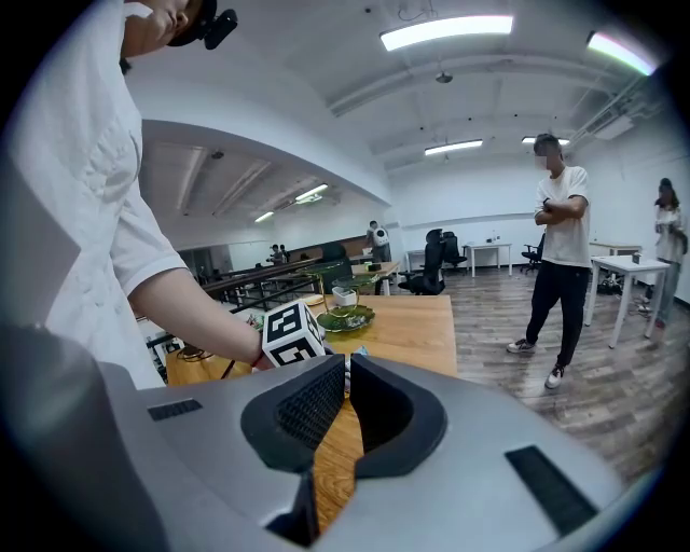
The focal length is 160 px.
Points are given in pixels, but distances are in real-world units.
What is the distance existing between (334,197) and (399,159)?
8.156 ft

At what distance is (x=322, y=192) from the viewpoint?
509.9cm

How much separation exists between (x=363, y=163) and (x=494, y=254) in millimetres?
4179

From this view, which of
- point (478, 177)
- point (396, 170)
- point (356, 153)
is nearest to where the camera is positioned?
point (356, 153)

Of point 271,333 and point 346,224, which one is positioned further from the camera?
point 346,224

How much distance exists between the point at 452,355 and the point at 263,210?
272.17 inches

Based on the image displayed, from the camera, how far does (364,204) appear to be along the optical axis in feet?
16.667

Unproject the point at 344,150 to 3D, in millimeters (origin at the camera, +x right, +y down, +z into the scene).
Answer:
(-42, -2139, 2376)

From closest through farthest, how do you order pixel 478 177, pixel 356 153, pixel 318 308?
pixel 318 308, pixel 356 153, pixel 478 177

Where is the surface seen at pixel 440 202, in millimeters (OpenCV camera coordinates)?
(2571, -2039, 3917)

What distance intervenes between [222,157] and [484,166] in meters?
6.333

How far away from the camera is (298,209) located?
6.258 m

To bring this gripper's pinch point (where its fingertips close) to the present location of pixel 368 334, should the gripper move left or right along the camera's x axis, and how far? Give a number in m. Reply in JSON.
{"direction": "right", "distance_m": 0.083}

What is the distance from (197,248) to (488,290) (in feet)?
26.715

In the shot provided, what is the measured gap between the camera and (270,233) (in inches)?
258.45

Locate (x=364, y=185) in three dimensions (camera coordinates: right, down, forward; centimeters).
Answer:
(35.0, -175.3, 292.8)

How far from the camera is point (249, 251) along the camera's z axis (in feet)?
19.331

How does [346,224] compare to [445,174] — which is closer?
[445,174]

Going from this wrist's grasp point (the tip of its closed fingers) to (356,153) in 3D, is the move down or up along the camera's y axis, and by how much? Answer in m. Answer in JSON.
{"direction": "up", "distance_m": 2.430}

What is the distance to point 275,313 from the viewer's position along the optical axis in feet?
0.742

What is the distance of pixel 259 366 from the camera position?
0.687ft

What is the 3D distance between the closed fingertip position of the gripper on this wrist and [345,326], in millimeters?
524

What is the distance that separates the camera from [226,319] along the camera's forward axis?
19.6 centimetres

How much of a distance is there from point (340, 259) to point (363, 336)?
1.171m

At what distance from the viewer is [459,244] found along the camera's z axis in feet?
12.985

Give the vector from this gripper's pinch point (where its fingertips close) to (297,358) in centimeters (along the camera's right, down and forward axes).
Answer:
(-5.7, 5.3, 8.7)

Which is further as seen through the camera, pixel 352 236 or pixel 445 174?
pixel 352 236
